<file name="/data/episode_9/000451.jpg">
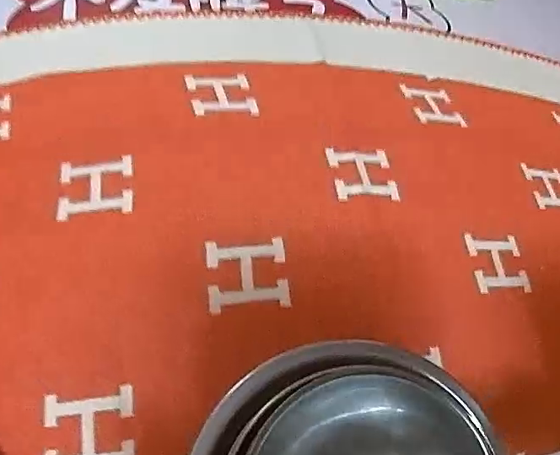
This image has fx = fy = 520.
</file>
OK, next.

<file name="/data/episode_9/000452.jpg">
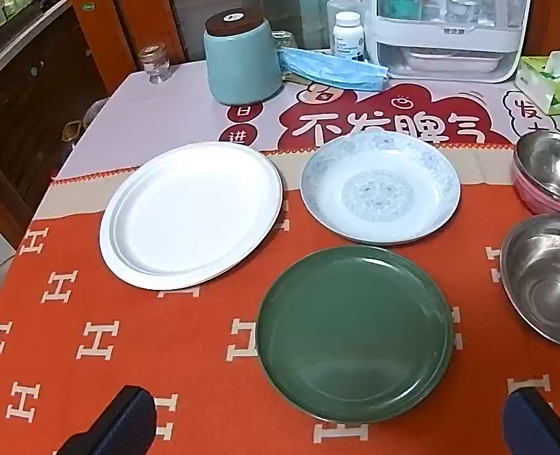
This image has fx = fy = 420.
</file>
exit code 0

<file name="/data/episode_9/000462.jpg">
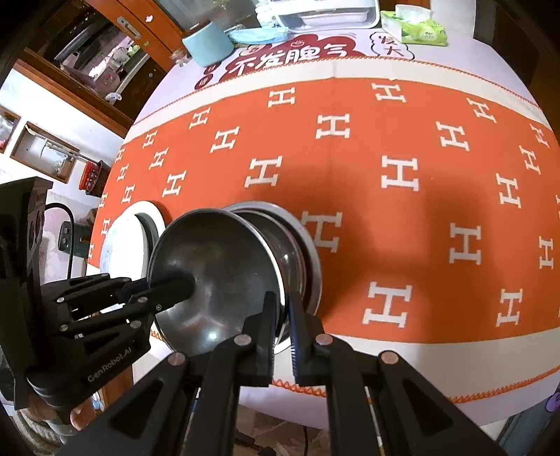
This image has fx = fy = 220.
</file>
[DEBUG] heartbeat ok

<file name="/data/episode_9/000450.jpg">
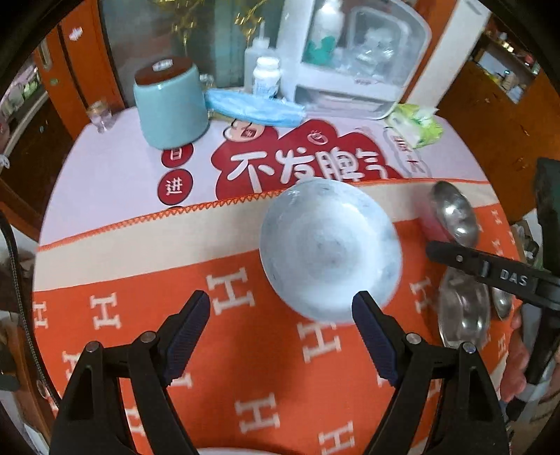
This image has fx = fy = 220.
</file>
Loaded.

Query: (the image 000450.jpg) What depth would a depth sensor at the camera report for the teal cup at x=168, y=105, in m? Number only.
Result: 0.228
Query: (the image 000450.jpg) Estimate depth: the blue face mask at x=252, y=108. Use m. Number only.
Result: 0.319
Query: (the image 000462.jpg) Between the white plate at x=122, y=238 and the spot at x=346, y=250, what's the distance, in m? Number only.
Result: 0.393
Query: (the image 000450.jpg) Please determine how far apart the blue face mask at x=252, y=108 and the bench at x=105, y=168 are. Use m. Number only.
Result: 0.284
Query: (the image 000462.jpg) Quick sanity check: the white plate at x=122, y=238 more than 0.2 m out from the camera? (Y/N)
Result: Y
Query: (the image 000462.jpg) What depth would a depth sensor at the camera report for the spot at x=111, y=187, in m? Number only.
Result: 0.441
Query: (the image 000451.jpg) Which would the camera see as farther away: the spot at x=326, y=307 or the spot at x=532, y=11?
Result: spot at x=532, y=11
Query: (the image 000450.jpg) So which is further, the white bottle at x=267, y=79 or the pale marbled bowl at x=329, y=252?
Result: white bottle
